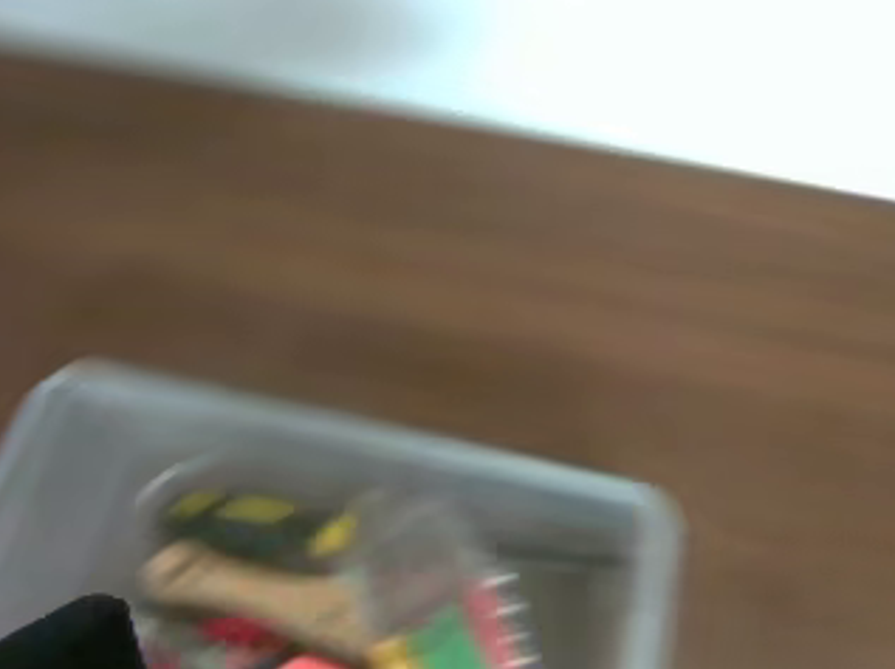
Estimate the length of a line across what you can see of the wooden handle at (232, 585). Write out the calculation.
Physical size ~ 12.6 cm
Edges: (148, 562), (362, 622)
Apparent size = sqrt((362 - 148)**2 + (622 - 562)**2) = 222 px
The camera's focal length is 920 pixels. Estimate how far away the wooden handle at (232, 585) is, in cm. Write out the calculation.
Depth = focal length * physical size / apparent size = 920 * 12.6 / 222 = 52.2 cm
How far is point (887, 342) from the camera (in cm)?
56.6
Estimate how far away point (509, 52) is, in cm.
56.2
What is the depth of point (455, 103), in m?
0.617
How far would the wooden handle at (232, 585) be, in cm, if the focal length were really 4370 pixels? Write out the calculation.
Depth = focal length * physical size / apparent size = 4370 * 12.6 / 222 = 248.0 cm
